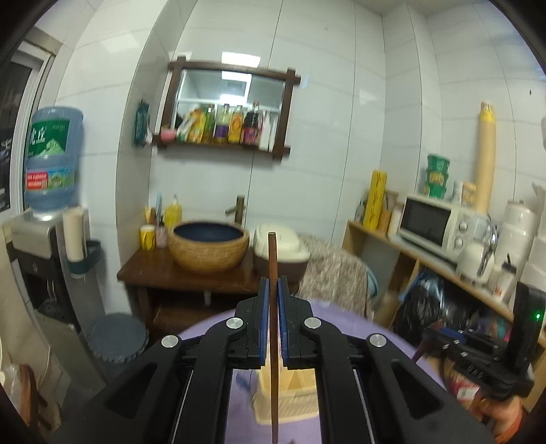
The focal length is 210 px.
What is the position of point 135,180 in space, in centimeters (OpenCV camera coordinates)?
(-66.9, -23.9, 83.8)

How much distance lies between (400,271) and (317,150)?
2.948ft

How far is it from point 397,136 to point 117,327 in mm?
1915

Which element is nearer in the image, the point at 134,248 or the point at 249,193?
the point at 134,248

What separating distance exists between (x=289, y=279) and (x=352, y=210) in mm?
787

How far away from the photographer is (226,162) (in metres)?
1.11

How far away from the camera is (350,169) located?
128.6 centimetres

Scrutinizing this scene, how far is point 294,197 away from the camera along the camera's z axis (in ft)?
4.13

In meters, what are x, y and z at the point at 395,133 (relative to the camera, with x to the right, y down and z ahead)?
(0.828, -0.651, 1.139)

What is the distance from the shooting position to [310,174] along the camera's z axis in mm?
1237

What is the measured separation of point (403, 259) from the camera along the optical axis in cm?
106.7

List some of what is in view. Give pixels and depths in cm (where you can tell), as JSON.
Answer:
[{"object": "holder", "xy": [293, 393], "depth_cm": 24.0}, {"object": "upright chopstick", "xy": [273, 342]}]

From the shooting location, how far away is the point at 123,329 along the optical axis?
67.5 cm

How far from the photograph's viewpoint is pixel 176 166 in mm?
1045

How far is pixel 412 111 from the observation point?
956 millimetres

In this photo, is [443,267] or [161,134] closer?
[443,267]

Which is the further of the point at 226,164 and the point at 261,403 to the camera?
the point at 226,164

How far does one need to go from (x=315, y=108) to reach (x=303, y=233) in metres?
0.79
